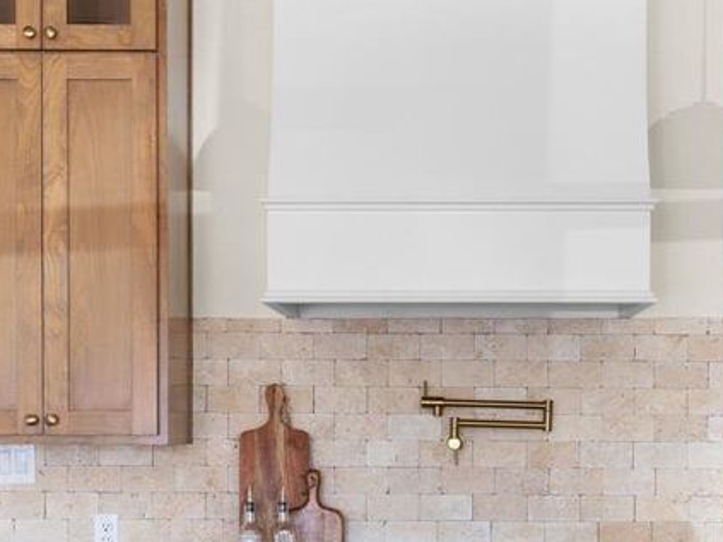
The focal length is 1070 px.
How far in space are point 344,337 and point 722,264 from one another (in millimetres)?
981

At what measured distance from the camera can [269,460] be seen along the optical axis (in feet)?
8.81

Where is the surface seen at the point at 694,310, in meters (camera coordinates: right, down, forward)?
(0.85, 0.10, 2.66)

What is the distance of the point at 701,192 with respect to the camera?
267cm

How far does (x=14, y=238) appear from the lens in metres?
2.53

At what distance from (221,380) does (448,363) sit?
22.9 inches

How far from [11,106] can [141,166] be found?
0.33m

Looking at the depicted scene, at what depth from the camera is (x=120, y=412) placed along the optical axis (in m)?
2.49

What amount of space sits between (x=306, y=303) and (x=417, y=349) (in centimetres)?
44

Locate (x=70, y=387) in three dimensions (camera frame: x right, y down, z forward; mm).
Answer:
(-665, 270, 2502)

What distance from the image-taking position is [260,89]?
110 inches

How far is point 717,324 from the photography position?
8.68 ft

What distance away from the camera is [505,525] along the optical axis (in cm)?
264

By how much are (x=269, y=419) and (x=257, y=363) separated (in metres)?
0.15

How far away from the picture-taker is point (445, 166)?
2333 mm

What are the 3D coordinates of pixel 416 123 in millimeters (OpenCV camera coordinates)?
(121, -318, 2344)

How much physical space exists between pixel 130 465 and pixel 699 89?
5.70 ft

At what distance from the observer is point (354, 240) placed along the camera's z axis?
7.62 ft
